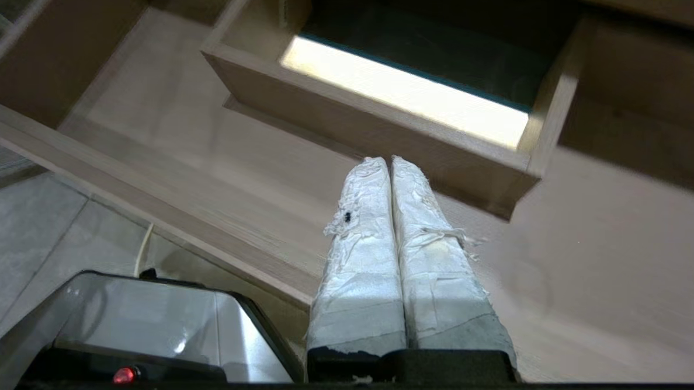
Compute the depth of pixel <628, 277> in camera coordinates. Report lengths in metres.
Roughly 0.445 m
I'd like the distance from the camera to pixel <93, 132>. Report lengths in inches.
Roughly 23.3 in
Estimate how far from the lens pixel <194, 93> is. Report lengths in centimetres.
Roughly 58.9 cm
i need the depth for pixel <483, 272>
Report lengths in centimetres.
Roughly 46.7 cm
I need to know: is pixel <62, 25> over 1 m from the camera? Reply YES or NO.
NO
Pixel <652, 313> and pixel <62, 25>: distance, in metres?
Roughly 0.870 m
